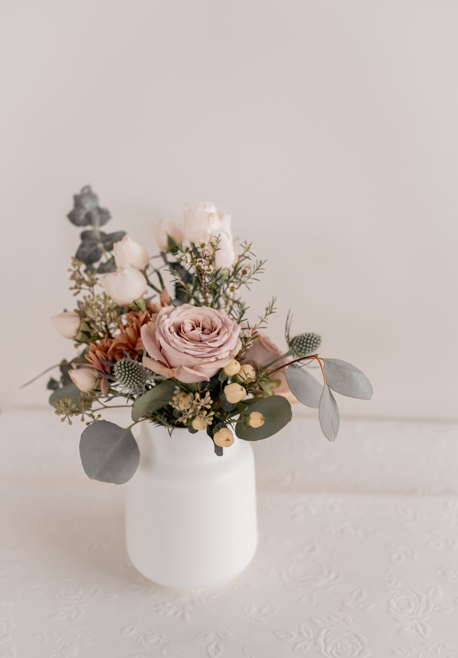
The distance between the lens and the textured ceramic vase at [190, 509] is 45.1 centimeters.
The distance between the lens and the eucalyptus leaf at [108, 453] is 42.8 centimeters.
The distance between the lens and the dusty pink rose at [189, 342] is 39.2 centimeters.
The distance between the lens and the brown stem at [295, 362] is 45.1 centimeters.
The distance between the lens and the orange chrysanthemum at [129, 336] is 43.4 centimeters.
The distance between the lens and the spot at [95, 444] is 42.7 centimeters.
